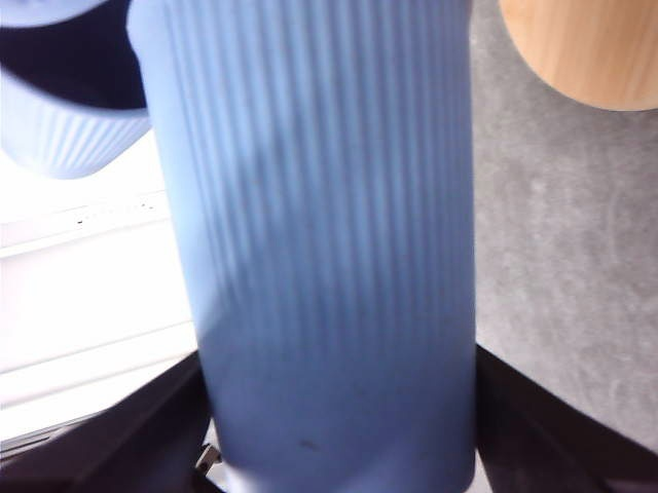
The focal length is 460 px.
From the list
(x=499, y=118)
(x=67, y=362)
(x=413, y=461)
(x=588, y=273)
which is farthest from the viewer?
(x=67, y=362)

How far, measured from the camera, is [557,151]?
0.236 m

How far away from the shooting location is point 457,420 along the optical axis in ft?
0.310

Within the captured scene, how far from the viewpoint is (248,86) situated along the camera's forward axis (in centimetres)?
6.9

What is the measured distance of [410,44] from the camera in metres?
0.070

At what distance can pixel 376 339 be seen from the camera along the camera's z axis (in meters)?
0.080

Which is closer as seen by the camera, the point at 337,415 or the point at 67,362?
the point at 337,415

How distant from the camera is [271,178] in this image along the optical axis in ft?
0.237

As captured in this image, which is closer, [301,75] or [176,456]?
[301,75]

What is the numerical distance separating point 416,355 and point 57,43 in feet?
0.526

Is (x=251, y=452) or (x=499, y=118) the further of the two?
(x=499, y=118)

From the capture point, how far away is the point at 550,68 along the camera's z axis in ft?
0.673

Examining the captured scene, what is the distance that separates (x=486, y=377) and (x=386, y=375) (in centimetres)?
3.3

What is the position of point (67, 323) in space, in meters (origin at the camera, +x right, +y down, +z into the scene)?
(-1.107, 0.318, 1.914)

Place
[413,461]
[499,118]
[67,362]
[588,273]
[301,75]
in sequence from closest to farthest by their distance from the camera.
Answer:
1. [301,75]
2. [413,461]
3. [588,273]
4. [499,118]
5. [67,362]

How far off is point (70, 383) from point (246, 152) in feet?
7.220

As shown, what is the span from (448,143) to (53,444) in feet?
0.269

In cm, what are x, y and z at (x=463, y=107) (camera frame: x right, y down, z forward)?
(2.1, -2.4, 8.0)

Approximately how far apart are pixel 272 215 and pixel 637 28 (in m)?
0.162

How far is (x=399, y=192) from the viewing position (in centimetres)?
7.5

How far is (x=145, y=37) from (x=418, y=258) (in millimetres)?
57

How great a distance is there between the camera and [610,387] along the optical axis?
24.2cm

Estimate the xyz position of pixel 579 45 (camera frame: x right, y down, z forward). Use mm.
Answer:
(97, -80, 188)
